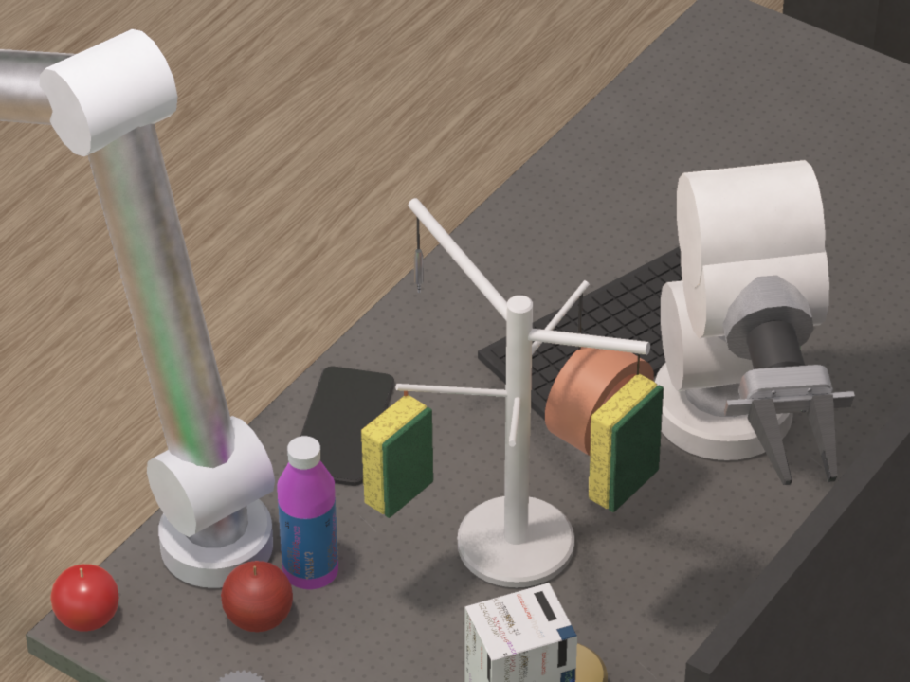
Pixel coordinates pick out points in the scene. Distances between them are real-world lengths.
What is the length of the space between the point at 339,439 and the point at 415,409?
11.67 inches

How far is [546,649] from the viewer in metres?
2.44

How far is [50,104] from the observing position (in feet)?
8.28

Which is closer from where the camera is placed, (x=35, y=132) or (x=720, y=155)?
(x=720, y=155)

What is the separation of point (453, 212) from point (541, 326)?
1.19 meters

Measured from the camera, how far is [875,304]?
304.4cm

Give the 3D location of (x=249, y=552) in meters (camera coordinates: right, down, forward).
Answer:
(-0.195, 0.201, 2.746)

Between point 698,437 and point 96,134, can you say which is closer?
point 96,134

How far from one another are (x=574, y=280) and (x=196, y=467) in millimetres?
564

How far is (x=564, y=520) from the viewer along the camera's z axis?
2803 mm

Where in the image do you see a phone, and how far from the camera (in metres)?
(345,418), 2.913 metres

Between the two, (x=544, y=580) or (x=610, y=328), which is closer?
(x=544, y=580)

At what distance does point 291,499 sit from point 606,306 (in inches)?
19.43

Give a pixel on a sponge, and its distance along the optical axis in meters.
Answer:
(626, 442), 2.557 meters

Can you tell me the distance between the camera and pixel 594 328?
2994 mm

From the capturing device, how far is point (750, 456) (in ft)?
9.44

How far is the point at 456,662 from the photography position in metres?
2.69

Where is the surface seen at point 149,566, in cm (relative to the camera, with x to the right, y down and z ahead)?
(-29.3, 21.7, 278.0)

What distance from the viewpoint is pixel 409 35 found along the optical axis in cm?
447.2
